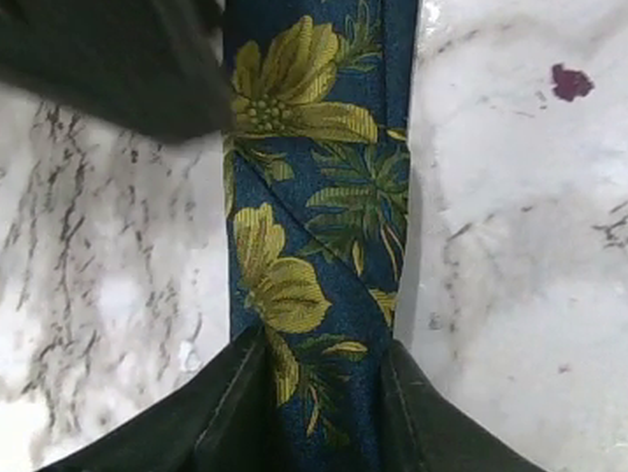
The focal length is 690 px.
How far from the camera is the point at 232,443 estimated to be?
98 millimetres

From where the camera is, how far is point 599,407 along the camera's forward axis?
0.466 ft

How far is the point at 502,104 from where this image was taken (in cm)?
15.3

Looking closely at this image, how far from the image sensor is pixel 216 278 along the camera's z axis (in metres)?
0.162

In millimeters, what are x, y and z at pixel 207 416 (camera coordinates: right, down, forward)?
(-15, 25, 96)

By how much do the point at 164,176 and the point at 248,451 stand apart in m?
0.078

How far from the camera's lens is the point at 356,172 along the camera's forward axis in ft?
0.474

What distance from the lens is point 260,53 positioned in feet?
0.503

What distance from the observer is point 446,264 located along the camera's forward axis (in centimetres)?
15.2

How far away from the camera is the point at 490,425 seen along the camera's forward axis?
0.146 m

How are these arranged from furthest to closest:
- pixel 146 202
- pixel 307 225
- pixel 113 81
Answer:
pixel 146 202, pixel 307 225, pixel 113 81

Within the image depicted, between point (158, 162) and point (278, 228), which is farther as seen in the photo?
point (158, 162)

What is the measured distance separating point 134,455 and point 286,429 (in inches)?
2.39

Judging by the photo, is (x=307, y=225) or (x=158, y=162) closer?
(x=307, y=225)

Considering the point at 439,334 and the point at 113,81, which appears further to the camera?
the point at 439,334

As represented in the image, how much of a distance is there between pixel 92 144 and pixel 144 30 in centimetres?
7.4

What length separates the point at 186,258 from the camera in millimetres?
163

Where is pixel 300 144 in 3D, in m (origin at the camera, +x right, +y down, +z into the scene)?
(-0.003, -0.019, 0.146)

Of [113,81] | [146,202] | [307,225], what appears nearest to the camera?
[113,81]

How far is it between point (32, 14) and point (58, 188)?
78mm

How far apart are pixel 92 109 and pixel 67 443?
0.298 feet

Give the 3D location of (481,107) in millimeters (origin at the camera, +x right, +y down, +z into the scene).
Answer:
(38, -29, 154)

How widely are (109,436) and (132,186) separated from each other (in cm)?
8.7
